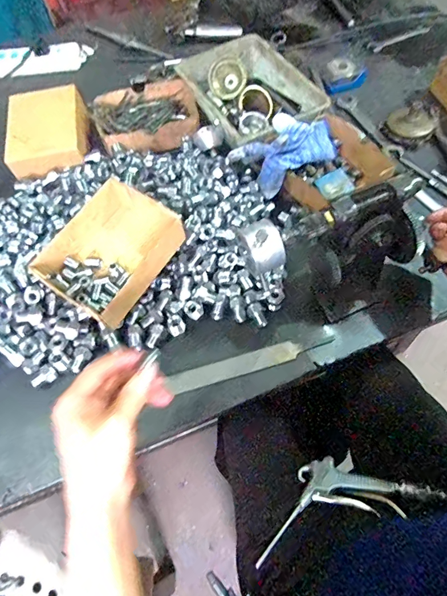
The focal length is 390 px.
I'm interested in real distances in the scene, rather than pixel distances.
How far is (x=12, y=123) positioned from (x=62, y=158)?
11.8 cm

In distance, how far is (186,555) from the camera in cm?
87.6

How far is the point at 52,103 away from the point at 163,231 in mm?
385

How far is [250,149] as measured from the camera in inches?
23.04

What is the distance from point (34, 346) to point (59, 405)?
204mm

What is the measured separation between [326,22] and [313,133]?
16.61 inches

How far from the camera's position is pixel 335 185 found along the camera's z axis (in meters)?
0.590

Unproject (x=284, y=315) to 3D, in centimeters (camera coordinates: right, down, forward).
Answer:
(8.0, 2.4, 51.1)

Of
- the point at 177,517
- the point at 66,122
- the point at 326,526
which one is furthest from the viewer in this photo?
the point at 177,517

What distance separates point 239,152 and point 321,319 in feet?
0.923

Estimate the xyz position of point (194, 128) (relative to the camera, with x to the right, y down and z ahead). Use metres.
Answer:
(-0.050, -0.288, 0.661)

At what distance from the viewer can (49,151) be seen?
24.78 inches

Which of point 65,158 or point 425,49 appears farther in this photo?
point 425,49

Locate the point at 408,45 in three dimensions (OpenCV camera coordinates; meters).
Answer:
(0.388, -0.529, 0.816)

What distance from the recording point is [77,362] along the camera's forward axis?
475mm

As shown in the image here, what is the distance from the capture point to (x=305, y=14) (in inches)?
33.78

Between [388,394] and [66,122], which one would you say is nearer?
[388,394]

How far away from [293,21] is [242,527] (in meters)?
1.021

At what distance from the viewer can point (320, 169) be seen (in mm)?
623

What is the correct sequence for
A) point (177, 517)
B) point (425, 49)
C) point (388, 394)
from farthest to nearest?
point (177, 517), point (425, 49), point (388, 394)

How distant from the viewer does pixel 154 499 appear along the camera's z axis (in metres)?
0.920

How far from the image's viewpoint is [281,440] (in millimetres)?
612

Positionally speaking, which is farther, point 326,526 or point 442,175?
point 442,175
